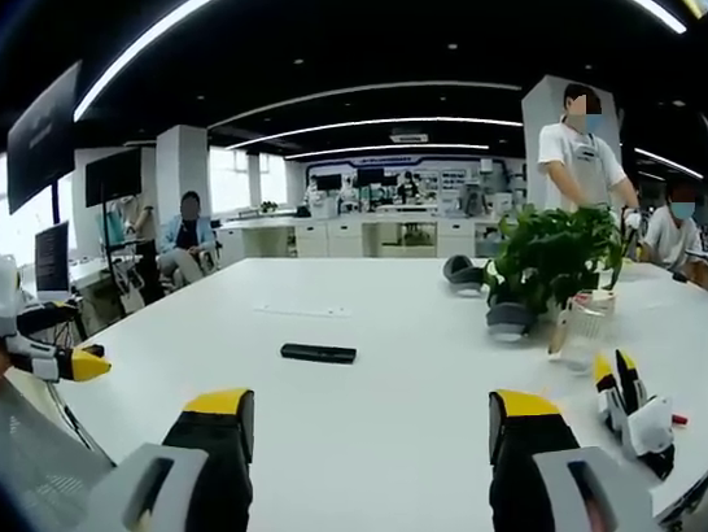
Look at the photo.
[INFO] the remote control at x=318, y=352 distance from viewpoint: 505mm
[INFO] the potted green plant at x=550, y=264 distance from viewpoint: 453mm
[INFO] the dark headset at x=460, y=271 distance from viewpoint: 752mm
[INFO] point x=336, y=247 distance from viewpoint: 2801mm
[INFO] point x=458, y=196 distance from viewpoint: 3008mm
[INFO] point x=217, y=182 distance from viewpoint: 4677mm
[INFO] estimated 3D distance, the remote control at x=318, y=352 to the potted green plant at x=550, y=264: 500mm
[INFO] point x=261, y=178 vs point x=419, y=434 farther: Point x=261, y=178
